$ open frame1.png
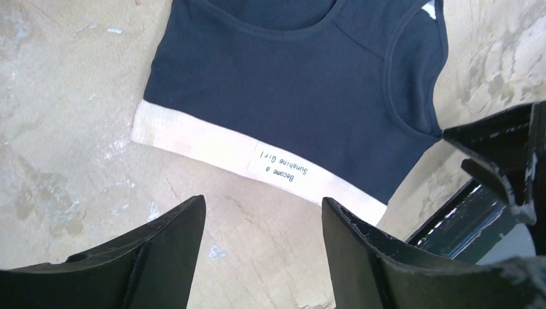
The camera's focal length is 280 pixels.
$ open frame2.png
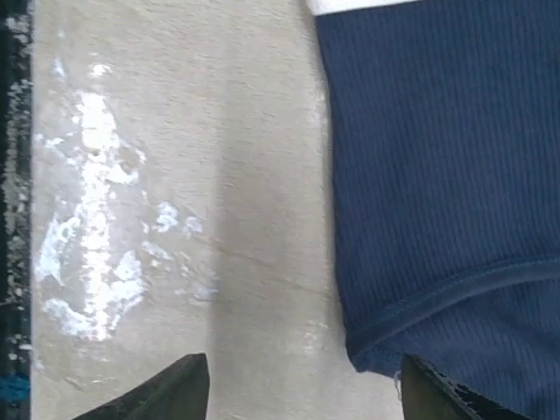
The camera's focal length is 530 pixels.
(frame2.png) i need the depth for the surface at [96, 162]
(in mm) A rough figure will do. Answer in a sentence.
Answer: It's about 158 mm away.
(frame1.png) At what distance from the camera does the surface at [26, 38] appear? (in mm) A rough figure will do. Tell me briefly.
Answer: Approximately 190 mm.
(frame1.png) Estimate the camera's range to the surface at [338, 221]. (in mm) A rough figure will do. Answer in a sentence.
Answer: The depth is 108 mm.
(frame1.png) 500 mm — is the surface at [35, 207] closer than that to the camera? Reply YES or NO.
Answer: YES
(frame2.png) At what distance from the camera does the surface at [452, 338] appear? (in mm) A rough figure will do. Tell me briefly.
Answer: 160 mm, roughly.
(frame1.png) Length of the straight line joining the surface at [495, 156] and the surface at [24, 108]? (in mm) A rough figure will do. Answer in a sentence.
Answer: I'd say 374 mm.
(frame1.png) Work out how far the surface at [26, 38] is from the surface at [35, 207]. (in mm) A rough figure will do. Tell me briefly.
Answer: Best guess: 128 mm.
